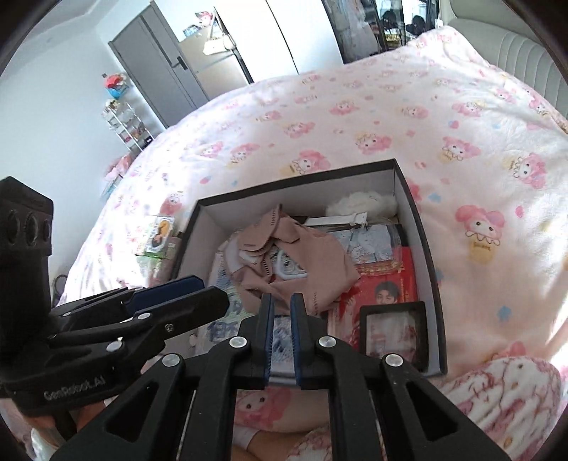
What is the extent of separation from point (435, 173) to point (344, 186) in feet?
0.658

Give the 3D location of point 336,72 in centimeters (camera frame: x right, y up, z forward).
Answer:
(24.2, 74.4, 71.8)

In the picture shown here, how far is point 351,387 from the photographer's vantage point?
5.3cm

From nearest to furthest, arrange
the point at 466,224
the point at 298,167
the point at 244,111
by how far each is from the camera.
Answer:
the point at 466,224, the point at 298,167, the point at 244,111

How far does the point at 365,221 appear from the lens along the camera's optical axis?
0.811ft

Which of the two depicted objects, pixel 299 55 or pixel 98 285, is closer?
pixel 98 285

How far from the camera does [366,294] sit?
223 millimetres

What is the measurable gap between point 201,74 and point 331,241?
2179 mm

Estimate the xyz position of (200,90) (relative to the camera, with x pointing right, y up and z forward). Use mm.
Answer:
(-929, 1755, 1946)

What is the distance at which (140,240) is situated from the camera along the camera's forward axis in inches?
17.89

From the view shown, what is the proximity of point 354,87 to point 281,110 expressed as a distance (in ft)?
0.936

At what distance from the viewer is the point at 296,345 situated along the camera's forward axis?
0.258ft

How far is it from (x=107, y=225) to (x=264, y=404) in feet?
2.763

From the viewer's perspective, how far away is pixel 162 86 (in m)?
1.857

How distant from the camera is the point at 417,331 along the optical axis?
178 millimetres

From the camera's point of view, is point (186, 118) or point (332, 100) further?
point (186, 118)

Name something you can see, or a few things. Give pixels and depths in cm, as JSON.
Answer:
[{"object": "fleecy white blanket", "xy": [355, 117], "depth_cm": 48.8}, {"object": "portrait", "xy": [388, 287], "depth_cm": 21.7}]

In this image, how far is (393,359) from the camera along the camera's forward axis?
0.063 m
